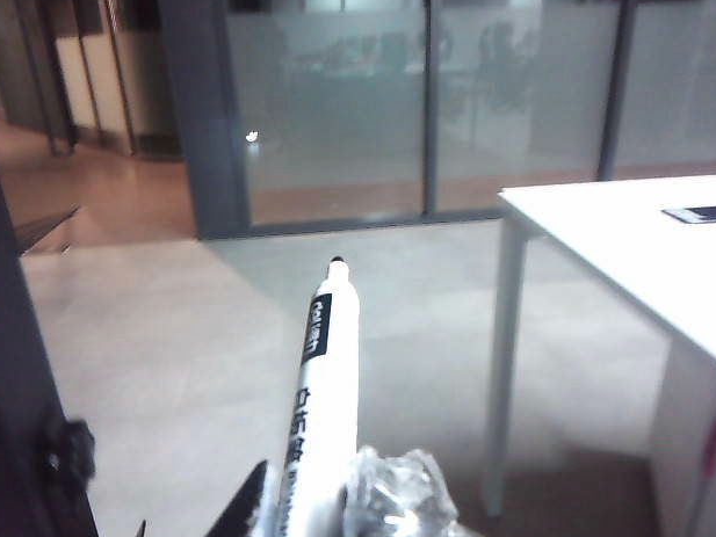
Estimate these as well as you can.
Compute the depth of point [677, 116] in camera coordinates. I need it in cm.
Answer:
The depth is 290.8 centimetres.
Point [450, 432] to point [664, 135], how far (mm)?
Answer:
Around 2411 millimetres.
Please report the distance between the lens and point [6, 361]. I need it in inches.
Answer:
Roughly 5.9 inches.
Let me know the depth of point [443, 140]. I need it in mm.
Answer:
Roughly 2823 millimetres from the viewpoint.
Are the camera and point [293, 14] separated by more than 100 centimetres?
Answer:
Yes
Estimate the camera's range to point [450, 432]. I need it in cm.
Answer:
Looks like 143.2 centimetres.
